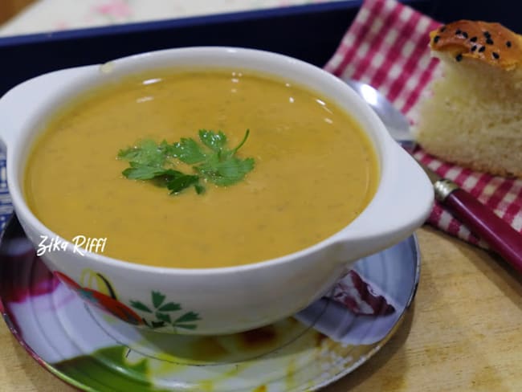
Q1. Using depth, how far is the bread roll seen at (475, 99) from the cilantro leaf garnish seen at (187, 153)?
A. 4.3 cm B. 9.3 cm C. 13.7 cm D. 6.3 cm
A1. C

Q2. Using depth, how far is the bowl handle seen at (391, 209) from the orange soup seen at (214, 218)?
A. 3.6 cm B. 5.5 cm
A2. B

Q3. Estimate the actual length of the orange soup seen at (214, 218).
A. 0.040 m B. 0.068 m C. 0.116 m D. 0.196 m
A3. C

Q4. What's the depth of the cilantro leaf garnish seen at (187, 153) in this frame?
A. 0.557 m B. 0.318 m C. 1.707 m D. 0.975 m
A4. B

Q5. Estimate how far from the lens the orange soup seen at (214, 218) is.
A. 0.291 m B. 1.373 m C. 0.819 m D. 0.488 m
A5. A

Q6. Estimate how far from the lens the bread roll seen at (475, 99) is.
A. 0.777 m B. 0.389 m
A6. B

